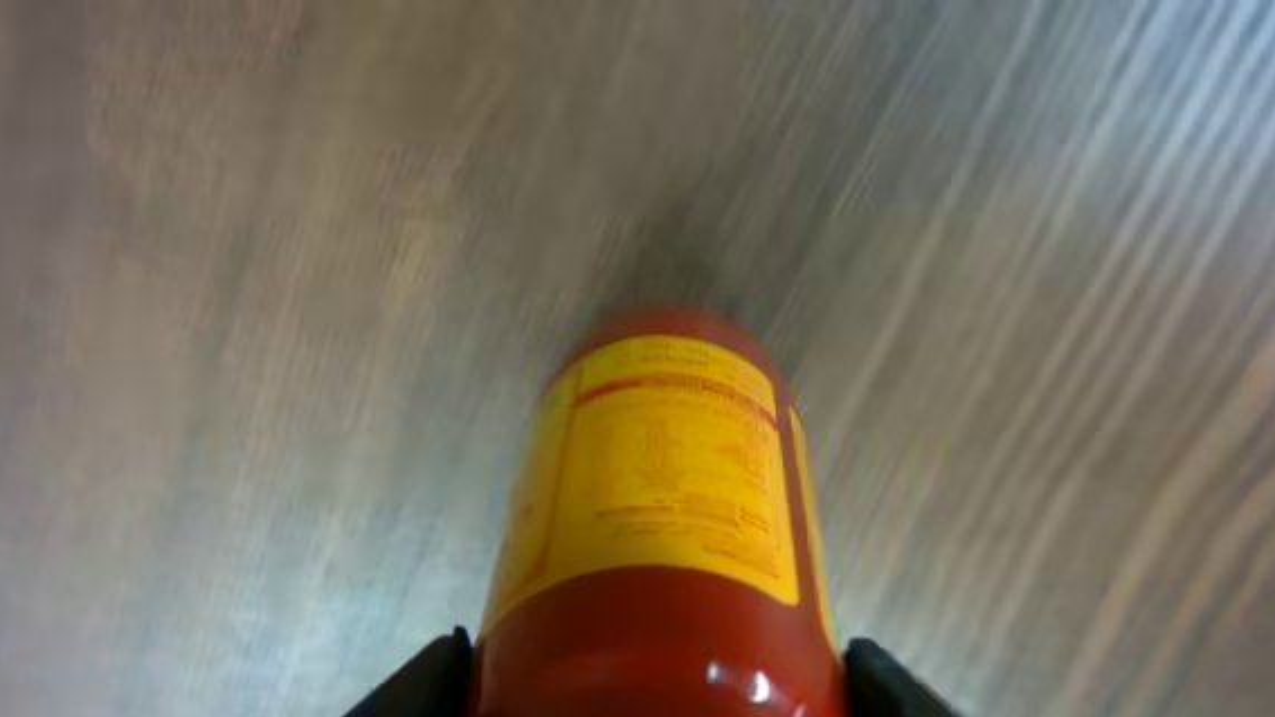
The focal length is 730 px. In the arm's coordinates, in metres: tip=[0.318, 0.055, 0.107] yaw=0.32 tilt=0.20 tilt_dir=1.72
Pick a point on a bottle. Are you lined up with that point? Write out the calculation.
Bottle: pixel (664, 518)
Going straight down, the gripper lands at: (643, 427)
Offset right in the image: about 0.001 m
Offset up in the image: about 0.022 m, ignoring height (the point only appears below the landing spot because of the viewpoint)
Image right, in the arm's axes = (cos(yaw), sin(yaw)) = (cos(0.32), sin(0.32)) = (0.949, 0.315)
Image up, in the arm's axes = (-sin(yaw), cos(yaw)) = (-0.315, 0.949)
Move = offset right * image right + offset up * image up = 0.001 * (0.949, 0.315) + 0.022 * (-0.315, 0.949) = (-0.006, 0.021) m
Target = tip + move = (0.318, 0.055) + (-0.006, 0.021) = (0.312, 0.076) m
Length of the move = sqrt((-0.006)^2 + 0.021^2) = 0.022 m
Lined up (within 0.02 m)? 0.022 >= 0.02, so no
